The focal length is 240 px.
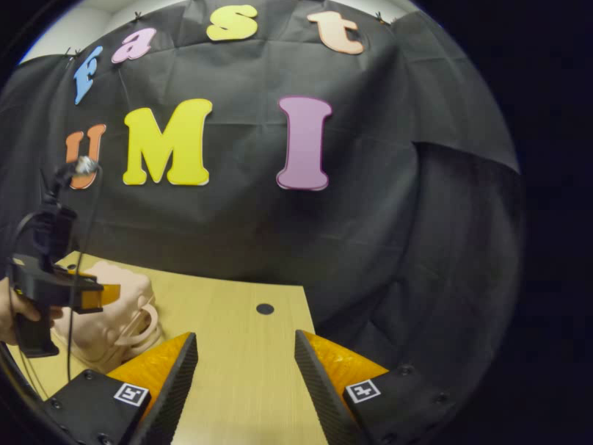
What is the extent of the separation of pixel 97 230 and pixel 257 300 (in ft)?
2.305

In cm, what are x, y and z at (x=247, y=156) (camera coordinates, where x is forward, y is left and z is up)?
(71.9, 14.1, 23.8)

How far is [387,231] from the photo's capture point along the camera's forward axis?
85.9cm

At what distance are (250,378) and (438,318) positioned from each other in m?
0.708

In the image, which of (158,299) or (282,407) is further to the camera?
(158,299)

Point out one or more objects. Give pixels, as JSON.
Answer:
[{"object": "cable", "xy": [74, 289]}]

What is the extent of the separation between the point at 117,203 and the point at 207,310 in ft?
1.806

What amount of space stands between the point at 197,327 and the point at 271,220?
17.46 inches

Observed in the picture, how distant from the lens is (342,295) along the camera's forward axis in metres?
0.919

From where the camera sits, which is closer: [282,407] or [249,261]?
[282,407]

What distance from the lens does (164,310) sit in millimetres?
579

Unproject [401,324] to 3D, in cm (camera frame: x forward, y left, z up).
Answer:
(87.8, -47.8, -45.8)

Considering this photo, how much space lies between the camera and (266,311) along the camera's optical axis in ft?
2.231

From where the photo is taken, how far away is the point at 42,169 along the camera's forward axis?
62.3cm

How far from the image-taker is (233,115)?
68.6 cm

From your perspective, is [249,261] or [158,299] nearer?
[158,299]

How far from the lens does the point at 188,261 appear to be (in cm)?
79.4

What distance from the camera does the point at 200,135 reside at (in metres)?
0.691
